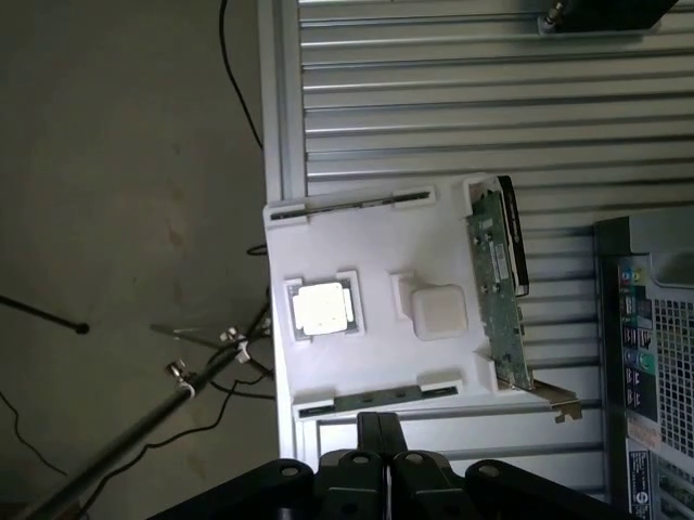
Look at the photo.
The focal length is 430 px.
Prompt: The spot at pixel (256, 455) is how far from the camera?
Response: about 4.1 ft

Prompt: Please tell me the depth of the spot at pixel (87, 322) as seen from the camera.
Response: about 4.1 ft

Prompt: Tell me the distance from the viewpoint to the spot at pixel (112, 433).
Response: about 4.1 ft

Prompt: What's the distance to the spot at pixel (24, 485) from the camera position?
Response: about 4.1 ft

